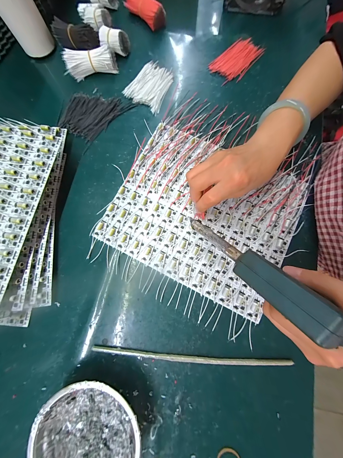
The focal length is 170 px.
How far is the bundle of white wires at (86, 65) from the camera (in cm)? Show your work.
Endpoints: (65, 66), (115, 56)
Actual size ≈ 9.9 cm
Apparent size = √((115 - 65)² + (66 - 56)²) = 51 px
Distance = focal length · actual size / apparent size = 170 · 9.9 / 51 = 33.0 cm
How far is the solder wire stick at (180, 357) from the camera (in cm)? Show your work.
Endpoints: (91, 350), (292, 365)
Actual size ≈ 28.6 cm
Apparent size = √((292 - 91)² + (365 - 350)²) = 202 px
Distance = focal length · actual size / apparent size = 170 · 28.6 / 202 = 24.1 cm
